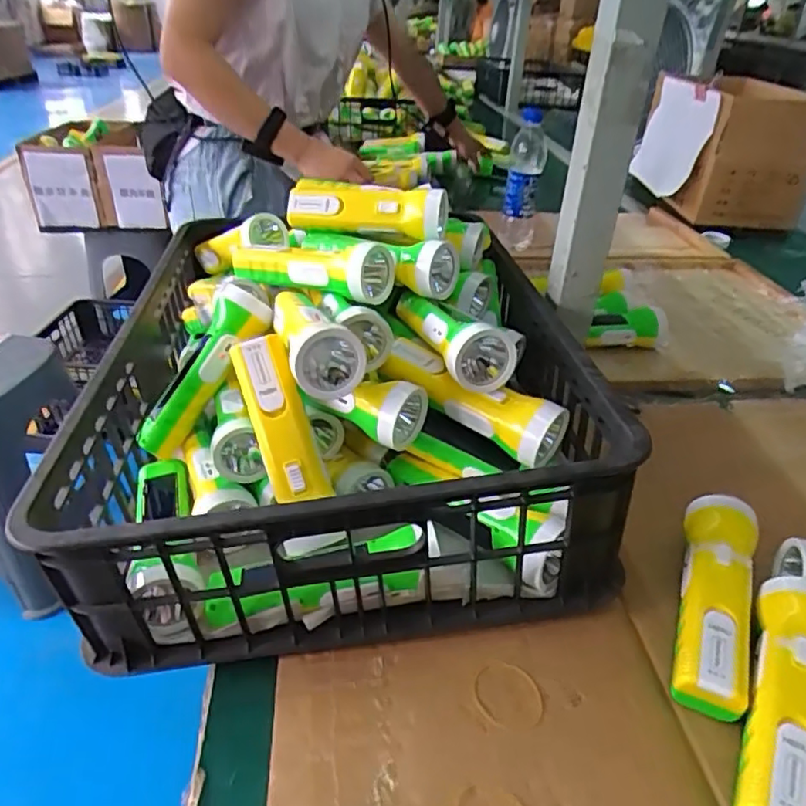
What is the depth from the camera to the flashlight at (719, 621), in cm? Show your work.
Opposite edges: (719, 493), (706, 716)
Real size parallel to the image plane ≈ 16.0 cm
Size in the image = √((719 − 706)² + (716 − 493)²) = 223 px
Focal length ≈ 610 px
Depth = focal length × real size ÷ size in the image = 610 × 16.0 ÷ 223 = 43.8 cm
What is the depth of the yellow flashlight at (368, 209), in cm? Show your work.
Opposite edges: (287, 204), (448, 214)
Real size parallel to the image plane ≈ 16.9 cm
Size in the image = √((448 − 287)² + (214 − 204)²) = 161 px
Depth = focal length × real size ÷ size in the image = 610 × 16.9 ÷ 161 = 64.0 cm
